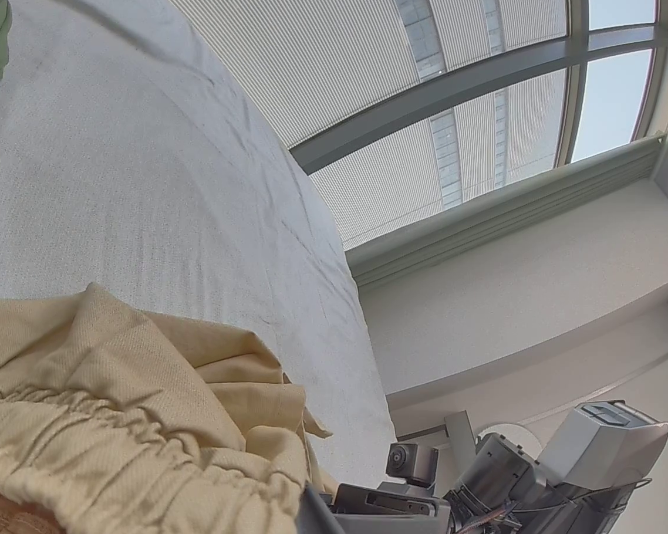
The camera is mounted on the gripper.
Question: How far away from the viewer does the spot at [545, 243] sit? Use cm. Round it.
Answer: 198 centimetres.

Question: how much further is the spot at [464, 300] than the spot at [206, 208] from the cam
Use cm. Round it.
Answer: 162 centimetres.

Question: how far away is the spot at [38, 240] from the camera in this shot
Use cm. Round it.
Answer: 14 centimetres.

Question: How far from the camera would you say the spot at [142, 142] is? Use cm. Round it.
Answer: 30 centimetres.

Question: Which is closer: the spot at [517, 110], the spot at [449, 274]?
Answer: The spot at [517, 110].

